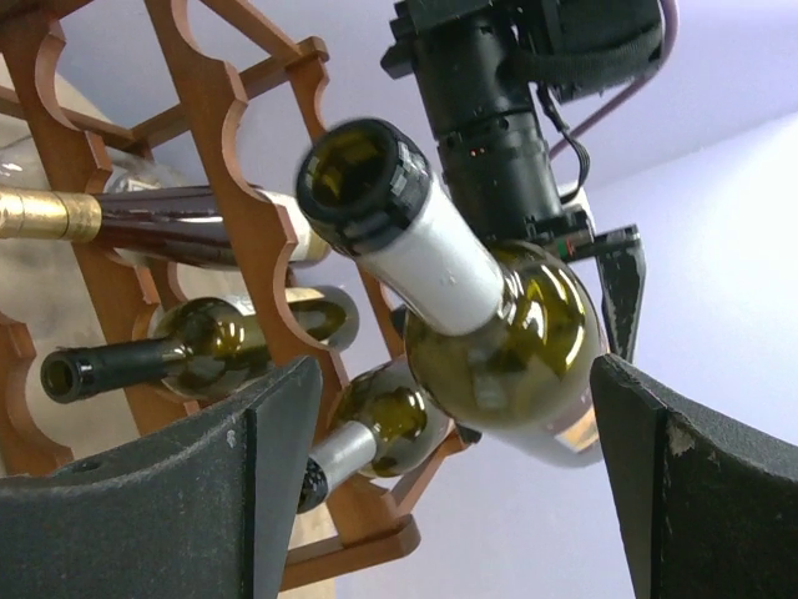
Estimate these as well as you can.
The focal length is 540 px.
which way should the wine rack near <11, 28> move sideways to be horizontally centered in the image? one word please.
right
The dark labelled bottle near <389, 423> is the destination. Which way should the wine rack near <11, 28> be pushed: left or right?
right
Would you say the wine bottle near <503, 331> sits to the right of the claw? Write 1 for yes and 0 for no.
1
For moving the wine rack near <11, 28> to the dark labelled bottle near <389, 423>, state the direction in the image: up or down.
down
To end up at the wine bottle near <503, 331>, does the dark labelled bottle near <389, 423> have to move farther from the camera or closer to it?
closer
The wine rack near <11, 28> won't move. To reach it, does the wine bottle near <503, 331> go up or down in the image?
up
Can you tell whether the wine rack near <11, 28> is farther from the camera or closer to it than the wine bottle near <503, 331>?
farther
